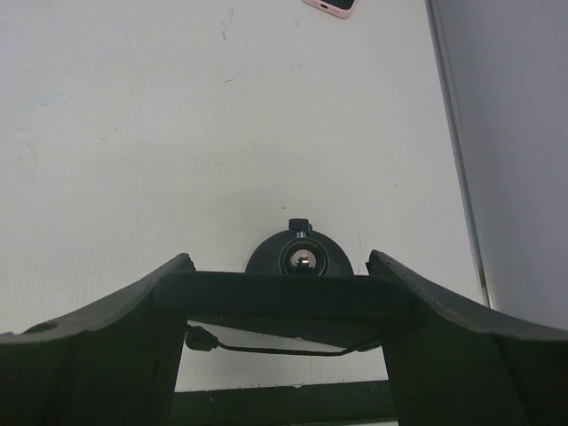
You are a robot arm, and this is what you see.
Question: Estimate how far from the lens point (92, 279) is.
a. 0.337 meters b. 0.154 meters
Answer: a.

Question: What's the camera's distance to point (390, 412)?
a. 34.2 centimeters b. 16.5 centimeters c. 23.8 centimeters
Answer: a.

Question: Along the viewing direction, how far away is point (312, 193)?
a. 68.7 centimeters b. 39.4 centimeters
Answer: b.

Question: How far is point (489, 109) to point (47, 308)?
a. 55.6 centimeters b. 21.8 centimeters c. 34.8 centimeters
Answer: a.

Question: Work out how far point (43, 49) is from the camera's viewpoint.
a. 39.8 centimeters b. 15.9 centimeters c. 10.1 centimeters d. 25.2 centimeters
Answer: a.

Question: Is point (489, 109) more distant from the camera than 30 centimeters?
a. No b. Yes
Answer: b.

